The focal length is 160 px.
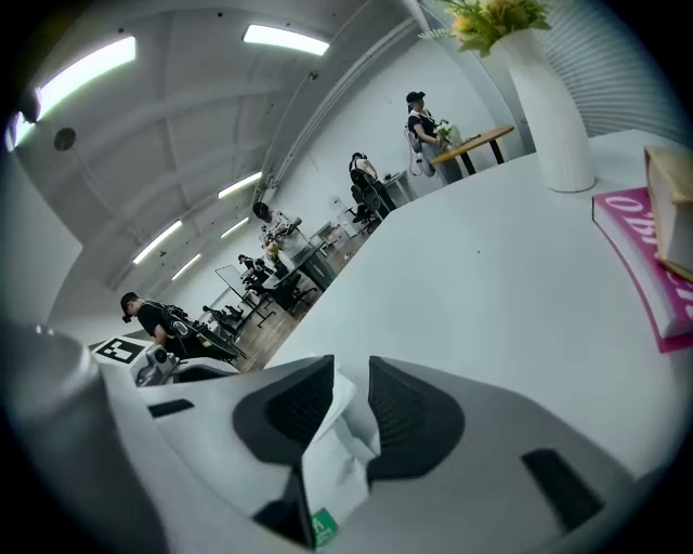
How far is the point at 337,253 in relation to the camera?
13.726ft

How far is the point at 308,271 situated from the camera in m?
1.951

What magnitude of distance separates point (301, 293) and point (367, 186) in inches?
94.54

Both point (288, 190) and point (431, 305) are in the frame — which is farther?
point (288, 190)

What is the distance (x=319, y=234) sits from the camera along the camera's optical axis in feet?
16.971

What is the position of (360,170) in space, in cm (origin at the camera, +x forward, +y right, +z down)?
(260.1, 17.3, -190.7)

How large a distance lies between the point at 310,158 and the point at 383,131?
2228mm

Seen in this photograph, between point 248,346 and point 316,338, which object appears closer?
point 316,338

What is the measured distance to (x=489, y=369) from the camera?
88 mm

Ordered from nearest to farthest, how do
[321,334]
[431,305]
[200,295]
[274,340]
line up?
[431,305], [321,334], [274,340], [200,295]

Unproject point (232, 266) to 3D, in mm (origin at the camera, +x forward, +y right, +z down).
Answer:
(4050, -3353, -303)

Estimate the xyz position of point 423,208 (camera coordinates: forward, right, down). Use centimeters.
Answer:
(44.7, 22.2, -20.9)

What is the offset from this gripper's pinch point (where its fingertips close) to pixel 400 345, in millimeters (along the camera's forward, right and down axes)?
(55, 60, 19)

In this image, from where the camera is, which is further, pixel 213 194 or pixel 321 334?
pixel 213 194

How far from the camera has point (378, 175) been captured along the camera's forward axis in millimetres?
3410

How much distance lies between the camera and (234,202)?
492.1 cm

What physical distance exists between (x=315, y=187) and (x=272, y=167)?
1.722 m

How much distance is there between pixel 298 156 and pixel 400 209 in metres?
5.016

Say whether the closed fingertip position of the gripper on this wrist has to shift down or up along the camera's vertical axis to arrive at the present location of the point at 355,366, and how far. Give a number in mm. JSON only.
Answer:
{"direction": "down", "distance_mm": 50}

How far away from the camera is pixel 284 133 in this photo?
3502mm

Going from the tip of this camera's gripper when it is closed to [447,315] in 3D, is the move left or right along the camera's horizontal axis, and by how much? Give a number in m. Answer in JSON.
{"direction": "right", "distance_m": 0.107}

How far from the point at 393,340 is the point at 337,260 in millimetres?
3549

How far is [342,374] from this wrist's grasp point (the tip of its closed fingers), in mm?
94

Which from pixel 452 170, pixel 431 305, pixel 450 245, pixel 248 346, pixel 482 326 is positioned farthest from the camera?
pixel 248 346

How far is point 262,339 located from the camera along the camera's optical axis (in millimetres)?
2927

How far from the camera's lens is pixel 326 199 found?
4641 millimetres

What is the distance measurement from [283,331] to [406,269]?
2800mm
